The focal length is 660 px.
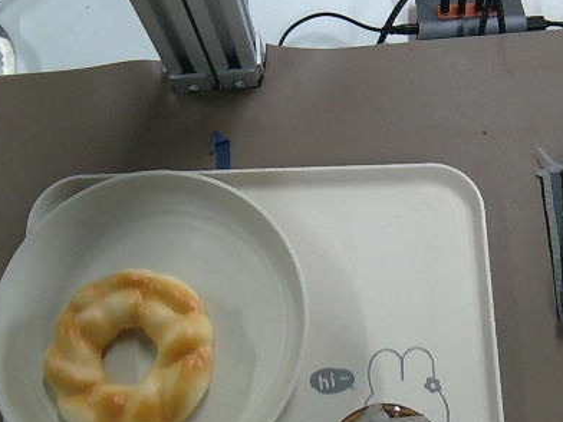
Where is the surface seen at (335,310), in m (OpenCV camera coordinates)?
(0.035, 0.065, 0.431)

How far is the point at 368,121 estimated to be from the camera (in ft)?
1.56

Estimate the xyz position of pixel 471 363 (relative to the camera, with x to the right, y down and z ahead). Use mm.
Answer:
(120, 97, 408)

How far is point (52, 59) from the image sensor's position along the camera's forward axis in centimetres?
64.9

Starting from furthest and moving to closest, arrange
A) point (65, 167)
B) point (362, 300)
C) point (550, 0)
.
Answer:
point (550, 0) → point (65, 167) → point (362, 300)

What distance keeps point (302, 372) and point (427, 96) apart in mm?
215

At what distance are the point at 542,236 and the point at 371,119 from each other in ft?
0.47

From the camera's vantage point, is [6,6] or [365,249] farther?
[6,6]

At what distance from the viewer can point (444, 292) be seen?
1.398 ft

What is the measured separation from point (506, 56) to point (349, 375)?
0.26 meters

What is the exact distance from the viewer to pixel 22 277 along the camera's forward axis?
17.34 inches

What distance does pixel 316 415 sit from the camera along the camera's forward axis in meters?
0.41

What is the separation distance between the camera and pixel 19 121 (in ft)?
1.67

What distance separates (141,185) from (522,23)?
1.160 feet

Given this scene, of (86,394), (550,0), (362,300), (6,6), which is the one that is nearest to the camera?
(86,394)

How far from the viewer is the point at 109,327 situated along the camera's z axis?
1.373 ft

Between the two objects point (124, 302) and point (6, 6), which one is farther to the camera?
point (6, 6)

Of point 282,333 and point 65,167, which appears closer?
point 282,333

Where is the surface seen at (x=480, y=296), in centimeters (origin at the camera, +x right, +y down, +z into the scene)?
(12.9, 5.6, 42.1)

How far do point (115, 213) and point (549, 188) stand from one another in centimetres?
29.4

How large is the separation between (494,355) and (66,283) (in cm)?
28.1

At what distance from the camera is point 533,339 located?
0.41 m

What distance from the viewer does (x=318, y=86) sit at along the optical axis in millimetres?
489
